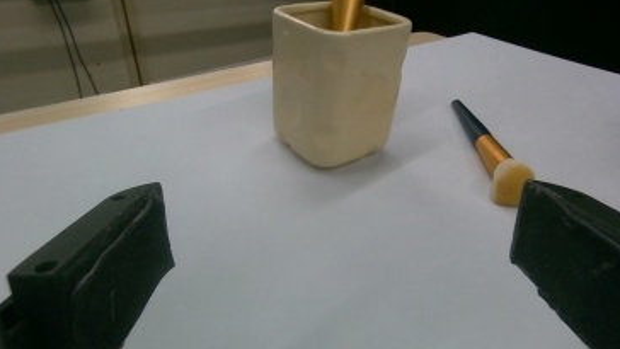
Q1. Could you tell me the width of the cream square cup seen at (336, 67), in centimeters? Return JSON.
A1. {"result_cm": 9.6}

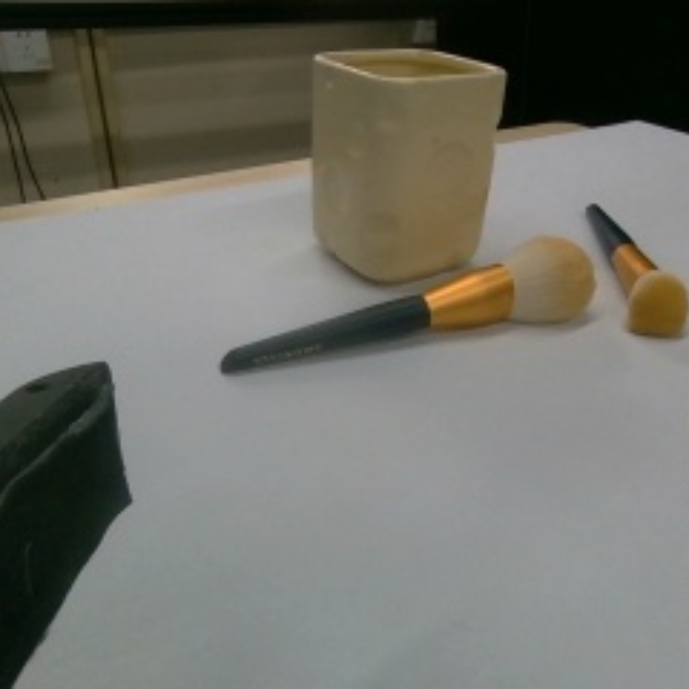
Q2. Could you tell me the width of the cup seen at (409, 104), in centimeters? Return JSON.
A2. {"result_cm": 9.6}

